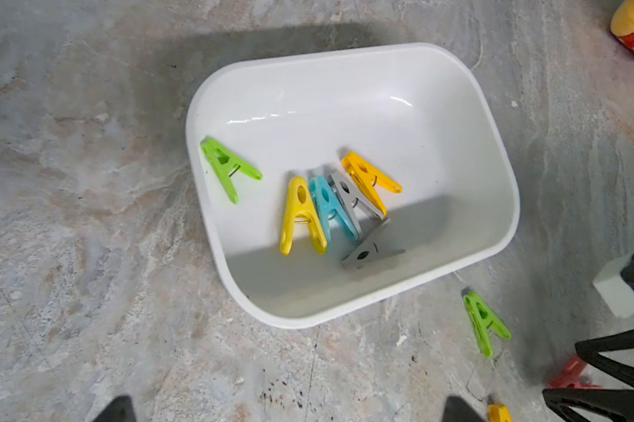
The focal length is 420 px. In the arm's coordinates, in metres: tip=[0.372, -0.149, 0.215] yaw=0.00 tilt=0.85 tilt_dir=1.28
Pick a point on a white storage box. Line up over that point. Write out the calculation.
White storage box: at (347, 100)
Going straight down, the gripper lands at: (192, 355)
Offset right in the picture ≈ 0.119 m
Offset up in the picture ≈ 0.193 m
Picture right, in the arm's axes = (cos(yaw), sin(yaw)) = (cos(0.00), sin(0.00)) = (1.000, 0.000)
Picture up, in the arm's axes = (-sin(yaw), cos(yaw)) = (0.000, 1.000)
Move = offset right × picture right + offset up × picture up = 0.119 × (1.000, 0.000) + 0.193 × (0.000, 1.000) = (0.119, 0.193) m
Target = tip + move = (0.372, -0.149) + (0.119, 0.193) = (0.491, 0.044) m
Distance to move = √(0.119² + 0.193²) = 0.227 m
Already lined up (within 0.02 m)? 0.227 ≥ 0.02, so no
